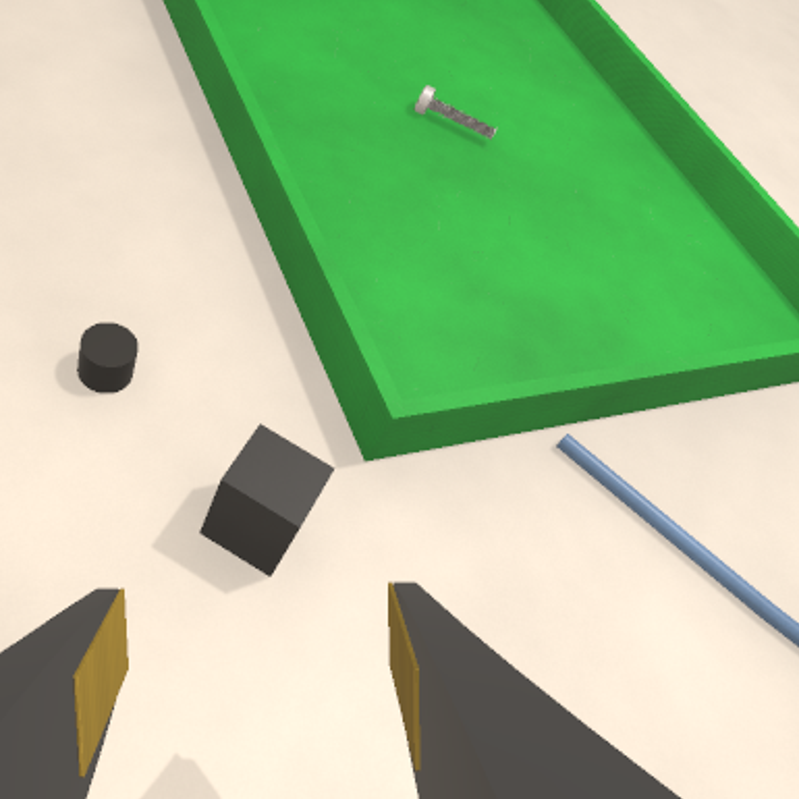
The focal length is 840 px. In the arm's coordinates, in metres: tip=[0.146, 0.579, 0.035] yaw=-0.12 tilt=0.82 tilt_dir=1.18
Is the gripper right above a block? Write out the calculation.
Block: pixel (264, 499)
Where the gripper would land if it went straight down: (203, 708)
Error right in the image ≈ 0.007 m
Error up in the image ≈ 0.040 m
Image right, in the arm's axes = (cos(yaw), sin(yaw)) = (cos(-0.12), sin(-0.12)) = (0.993, -0.120)
Image up, in the arm's axes = (-sin(yaw), cos(yaw)) = (0.120, 0.993)
Move = error right * image right + error up * image up = 0.007 * (0.993, -0.120) + 0.040 * (0.120, 0.993) = (0.012, 0.039) m
New position = tip + move = (0.146, 0.579) + (0.012, 0.039) = (0.158, 0.618) m
Length of the move = sqrt(0.012^2 + 0.039^2) = 0.041 m
Lined up (within 0.02 m)? 0.041 >= 0.02, so no
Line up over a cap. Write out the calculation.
Cap: pixel (106, 357)
Where the gripper would land if it went straight down: (203, 708)
Error right in the image ≈ -0.033 m
Error up in the image ≈ 0.086 m
Image right, in the arm's axes = (cos(yaw), sin(yaw)) = (cos(-0.12), sin(-0.12)) = (0.993, -0.120)
Image up, in the arm's axes = (-sin(yaw), cos(yaw)) = (0.120, 0.993)
Move = error right * image right + error up * image up = -0.033 * (0.993, -0.120) + 0.086 * (0.120, 0.993) = (-0.022, 0.089) m
New position = tip + move = (0.146, 0.579) + (-0.022, 0.089) = (0.124, 0.668) m
Length of the move = sqrt((-0.022)^2 + 0.089^2) = 0.092 m
Lined up to begin with (within 0.02 m)? 0.092 >= 0.02, so no
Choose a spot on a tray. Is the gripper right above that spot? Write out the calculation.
Tray: pixel (472, 218)
Where the gripper would land if it went straight down: (203, 708)
Error right in the image ≈ 0.094 m
Error up in the image ≈ 0.187 m
Image right, in the arm's axes = (cos(yaw), sin(yaw)) = (cos(-0.12), sin(-0.12)) = (0.993, -0.120)
Image up, in the arm's axes = (-sin(yaw), cos(yaw)) = (0.120, 0.993)
Move = error right * image right + error up * image up = 0.094 * (0.993, -0.120) + 0.187 * (0.120, 0.993) = (0.116, 0.174) m
New position = tip + move = (0.146, 0.579) + (0.116, 0.174) = (0.262, 0.753) m
Length of the move = sqrt(0.116^2 + 0.174^2) = 0.209 m
Lined up (within 0.02 m)? 0.209 >= 0.02, so no
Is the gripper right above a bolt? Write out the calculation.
Bolt: pixel (451, 113)
Where the gripper would land if it went straight down: (203, 708)
Error right in the image ≈ 0.091 m
Error up in the image ≈ 0.243 m
Image right, in the arm's axes = (cos(yaw), sin(yaw)) = (cos(-0.12), sin(-0.12)) = (0.993, -0.120)
Image up, in the arm's axes = (-sin(yaw), cos(yaw)) = (0.120, 0.993)
Move = error right * image right + error up * image up = 0.091 * (0.993, -0.120) + 0.243 * (0.120, 0.993) = (0.120, 0.230) m
New position = tip + move = (0.146, 0.579) + (0.120, 0.230) = (0.266, 0.809) m
Length of the move = sqrt(0.120^2 + 0.230^2) = 0.259 m
Lined up (within 0.02 m)? 0.259 >= 0.02, so no
